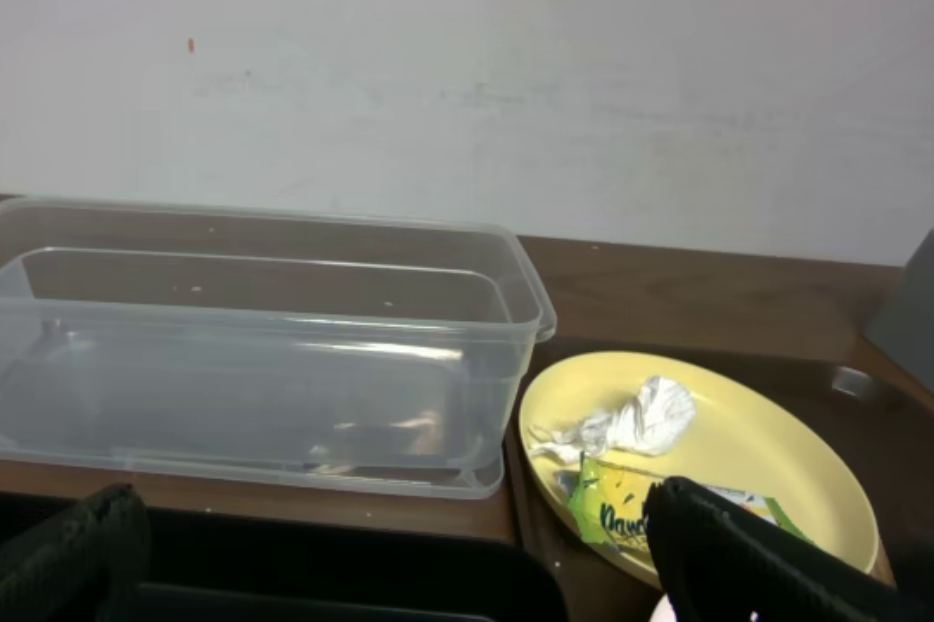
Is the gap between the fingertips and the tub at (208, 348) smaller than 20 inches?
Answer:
yes
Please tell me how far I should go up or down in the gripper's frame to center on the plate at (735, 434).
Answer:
down by 6.0 inches
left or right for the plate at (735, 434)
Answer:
right
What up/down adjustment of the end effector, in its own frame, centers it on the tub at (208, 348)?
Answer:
down by 2.3 inches
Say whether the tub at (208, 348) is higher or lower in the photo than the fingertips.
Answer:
higher
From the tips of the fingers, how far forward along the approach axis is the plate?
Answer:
8.4 inches
